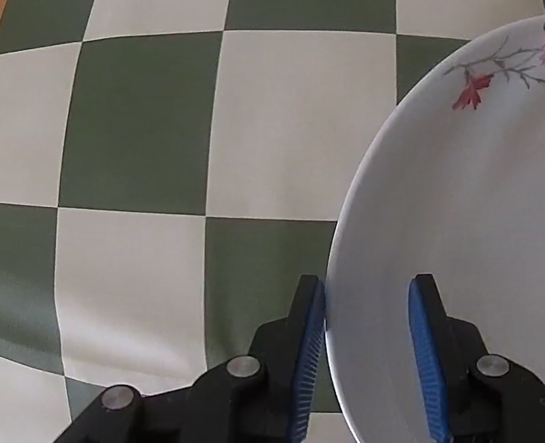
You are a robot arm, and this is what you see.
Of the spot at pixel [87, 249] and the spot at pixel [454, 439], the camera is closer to the spot at pixel [454, 439].
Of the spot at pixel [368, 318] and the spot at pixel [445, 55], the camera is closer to the spot at pixel [368, 318].
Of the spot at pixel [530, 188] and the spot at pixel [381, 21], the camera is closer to the spot at pixel [530, 188].
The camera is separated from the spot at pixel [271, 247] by 17 cm.
